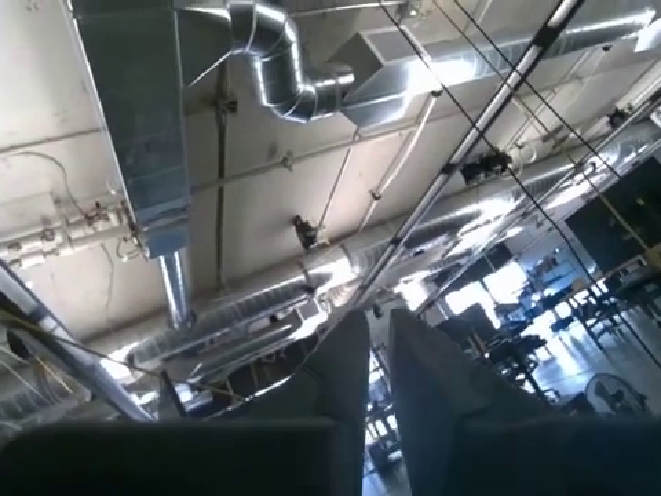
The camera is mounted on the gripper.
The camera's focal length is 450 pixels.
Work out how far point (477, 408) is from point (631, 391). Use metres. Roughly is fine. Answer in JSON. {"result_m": 3.41}
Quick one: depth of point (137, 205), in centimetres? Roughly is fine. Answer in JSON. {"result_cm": 258}
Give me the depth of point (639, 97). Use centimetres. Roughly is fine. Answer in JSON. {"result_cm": 473}
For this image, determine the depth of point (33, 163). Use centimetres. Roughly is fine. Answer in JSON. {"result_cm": 242}
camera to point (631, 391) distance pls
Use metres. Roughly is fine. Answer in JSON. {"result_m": 2.76}
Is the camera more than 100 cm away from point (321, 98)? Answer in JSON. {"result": true}
